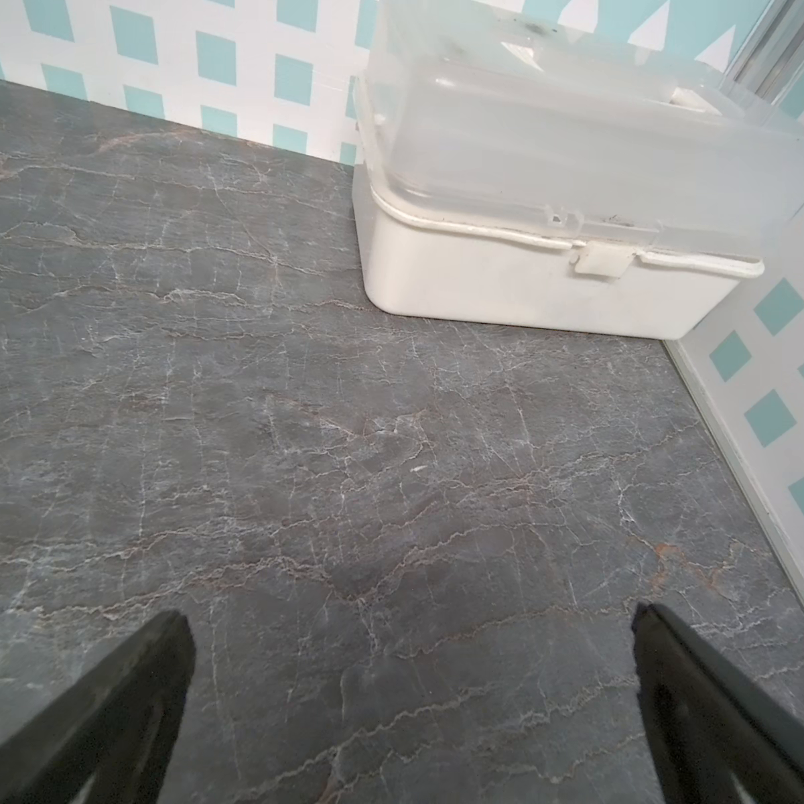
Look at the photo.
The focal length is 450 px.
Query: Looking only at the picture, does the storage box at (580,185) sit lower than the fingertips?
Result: No.
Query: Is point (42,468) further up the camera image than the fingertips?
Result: Yes.
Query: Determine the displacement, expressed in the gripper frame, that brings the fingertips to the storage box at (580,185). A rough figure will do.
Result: Right by 89 mm, up by 71 mm, forward by 196 mm.
